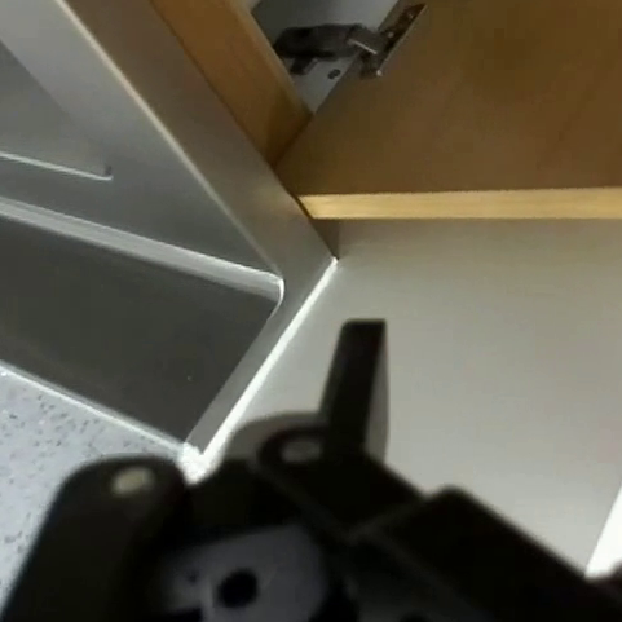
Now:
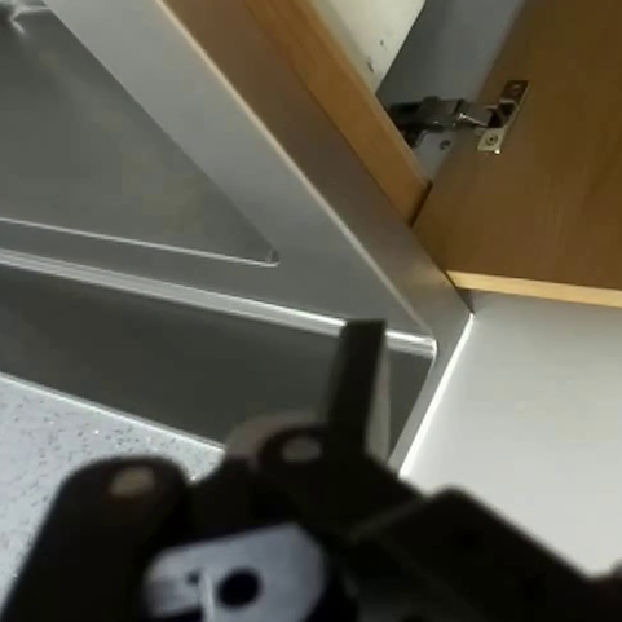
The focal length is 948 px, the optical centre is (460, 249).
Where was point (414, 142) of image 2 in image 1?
[300, 69]
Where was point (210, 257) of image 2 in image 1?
[53, 170]
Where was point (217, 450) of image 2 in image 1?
[37, 385]
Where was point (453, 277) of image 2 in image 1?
[305, 203]
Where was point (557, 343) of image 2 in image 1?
[418, 294]
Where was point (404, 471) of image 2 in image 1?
[227, 422]
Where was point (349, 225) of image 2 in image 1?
[173, 128]
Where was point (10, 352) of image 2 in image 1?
out of view
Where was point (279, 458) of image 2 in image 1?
on the gripper
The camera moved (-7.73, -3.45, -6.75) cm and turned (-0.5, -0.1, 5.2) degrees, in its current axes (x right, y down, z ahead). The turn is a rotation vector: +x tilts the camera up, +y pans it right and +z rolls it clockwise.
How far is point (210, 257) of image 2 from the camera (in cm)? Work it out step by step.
In image 1: (53, 170)
Lens distortion: small
Corrected for the turn = (53, 170) rotated by (0.5, 0.1, -5.2) degrees = (49, 199)
Disparity in x = 49 - 210 = -161 px
Pixels from centre = 49 - 460 = -411 px
Depth = (focal length * move right - pixels from centre * move ahead) / disparity = (948 * (-7.73) - (-411) * (-6.75)) / (-161) = (-7328.04 - 2774.25) / (-161) = -10102.29 / (-161) = 62.7 cm
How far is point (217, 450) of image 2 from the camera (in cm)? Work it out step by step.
In image 1: (37, 385)
Lens distortion: small
Corrected for the turn = (37, 385) rotated by (0.5, 0.1, -5.2) degrees = (53, 414)
Disparity in x = 53 - 217 = -164 px
Pixels from centre = 53 - 460 = -407 px
Depth = (focal length * move right - pixels from centre * move ahead) / disparity = (948 * (-7.73) - (-407) * (-6.75)) / (-164) = (-7328.04 - 2747.25) / (-164) = -10075.29 / (-164) = 61.4 cm
